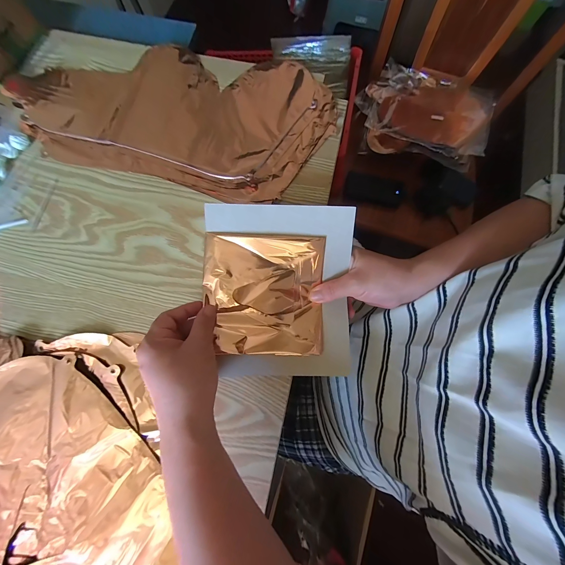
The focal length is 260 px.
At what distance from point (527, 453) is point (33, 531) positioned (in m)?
0.448

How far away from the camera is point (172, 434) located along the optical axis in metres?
0.193

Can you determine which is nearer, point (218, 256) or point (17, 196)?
point (218, 256)

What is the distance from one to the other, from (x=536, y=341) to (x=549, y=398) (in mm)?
39

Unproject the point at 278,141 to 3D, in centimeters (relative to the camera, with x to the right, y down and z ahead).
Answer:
(-0.5, -20.3, 37.0)

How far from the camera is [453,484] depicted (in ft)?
0.594

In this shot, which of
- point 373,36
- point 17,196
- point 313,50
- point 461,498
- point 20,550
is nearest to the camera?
point 461,498

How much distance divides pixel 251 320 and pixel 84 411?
210 millimetres

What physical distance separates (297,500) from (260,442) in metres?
0.472

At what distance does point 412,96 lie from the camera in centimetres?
71.9

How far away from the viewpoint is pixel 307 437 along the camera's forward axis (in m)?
0.447

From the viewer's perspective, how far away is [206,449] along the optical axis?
0.193 meters

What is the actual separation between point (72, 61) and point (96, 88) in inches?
3.38

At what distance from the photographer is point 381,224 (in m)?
0.696

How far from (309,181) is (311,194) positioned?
0.74 inches

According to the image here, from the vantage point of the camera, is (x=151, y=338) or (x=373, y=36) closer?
(x=151, y=338)

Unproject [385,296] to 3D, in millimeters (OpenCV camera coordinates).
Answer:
(109, 14, 274)

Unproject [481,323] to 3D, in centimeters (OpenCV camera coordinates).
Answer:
(15.7, 3.2, 20.2)

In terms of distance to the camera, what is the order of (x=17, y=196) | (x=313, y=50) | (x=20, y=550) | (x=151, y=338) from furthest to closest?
(x=313, y=50)
(x=17, y=196)
(x=20, y=550)
(x=151, y=338)

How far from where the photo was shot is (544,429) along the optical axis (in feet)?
0.477

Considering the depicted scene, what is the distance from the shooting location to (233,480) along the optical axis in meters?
0.213

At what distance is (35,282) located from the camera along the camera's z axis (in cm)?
33.0

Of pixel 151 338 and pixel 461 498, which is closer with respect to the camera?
pixel 461 498
